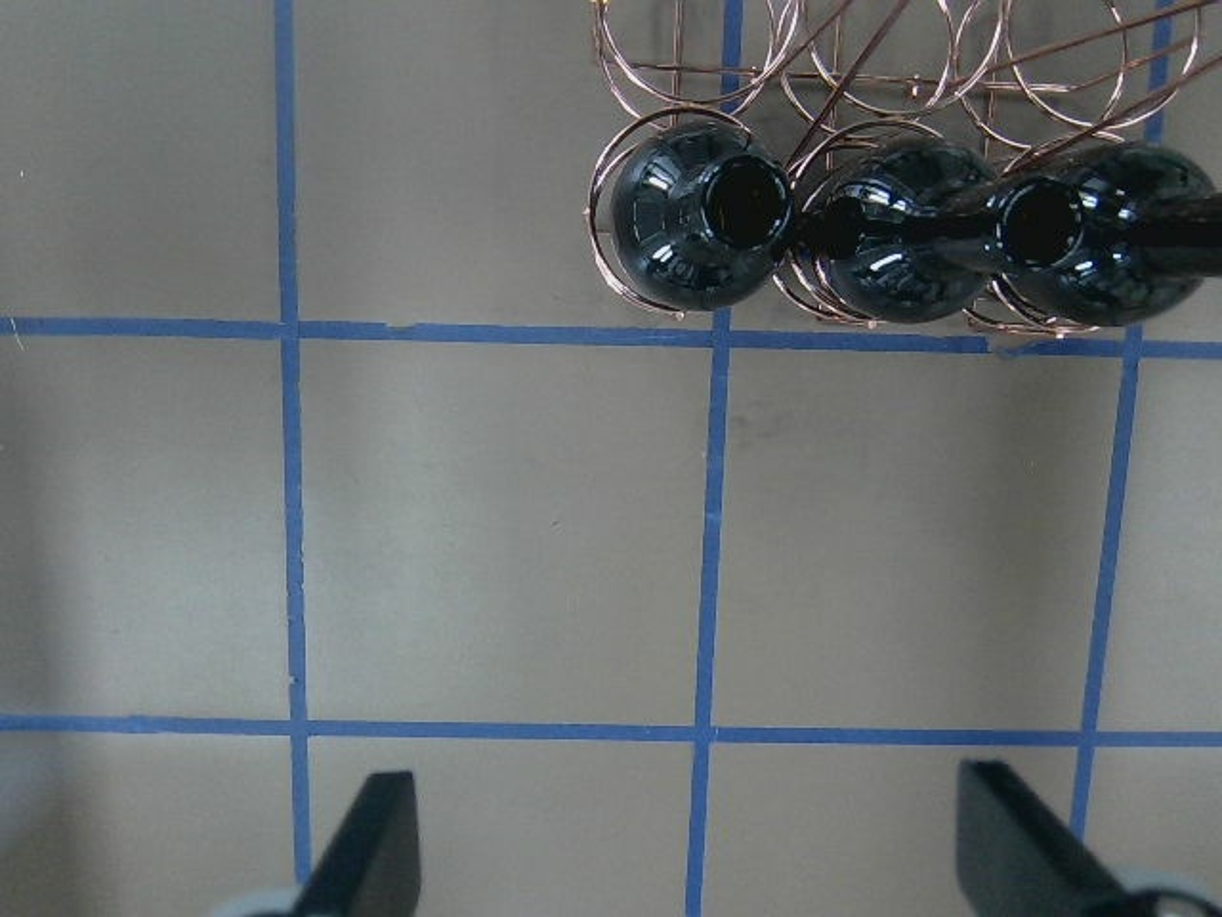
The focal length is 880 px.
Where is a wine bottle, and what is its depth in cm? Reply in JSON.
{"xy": [701, 205], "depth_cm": 24.5}
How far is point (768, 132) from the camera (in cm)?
48.2
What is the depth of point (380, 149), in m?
0.481
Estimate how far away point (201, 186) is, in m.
0.483
